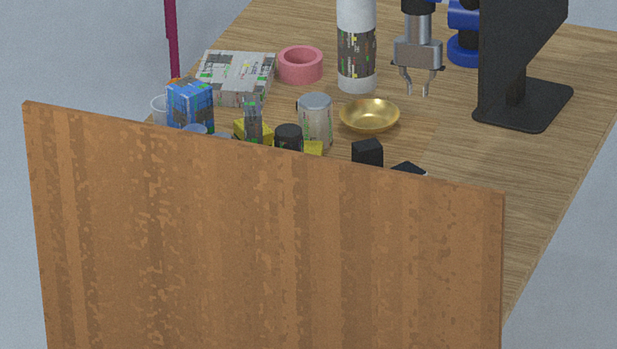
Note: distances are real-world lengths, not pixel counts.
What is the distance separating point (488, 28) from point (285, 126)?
1.525 ft

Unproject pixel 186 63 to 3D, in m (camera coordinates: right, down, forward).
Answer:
(-0.377, -0.343, 6.864)

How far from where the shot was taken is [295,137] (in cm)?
456.0

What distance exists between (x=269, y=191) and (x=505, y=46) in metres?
0.747

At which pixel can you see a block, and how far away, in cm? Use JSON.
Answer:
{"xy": [367, 152], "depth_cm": 465.3}

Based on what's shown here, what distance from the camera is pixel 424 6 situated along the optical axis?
451.5 centimetres

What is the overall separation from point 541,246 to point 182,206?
724 mm

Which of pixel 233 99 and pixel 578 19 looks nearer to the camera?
pixel 233 99

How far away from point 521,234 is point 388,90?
640 mm

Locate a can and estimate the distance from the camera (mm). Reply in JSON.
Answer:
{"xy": [316, 118], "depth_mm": 4711}

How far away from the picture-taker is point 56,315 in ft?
15.097

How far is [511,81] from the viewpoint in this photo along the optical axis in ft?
15.698

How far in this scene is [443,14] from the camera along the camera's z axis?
527.6cm

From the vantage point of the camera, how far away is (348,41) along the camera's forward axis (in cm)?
489.8

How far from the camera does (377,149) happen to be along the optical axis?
4658 mm

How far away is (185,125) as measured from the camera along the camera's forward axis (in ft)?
15.193

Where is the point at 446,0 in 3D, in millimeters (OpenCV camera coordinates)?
(445, -563, 7178)

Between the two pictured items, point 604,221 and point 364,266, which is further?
point 604,221

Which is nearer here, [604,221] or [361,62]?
[361,62]
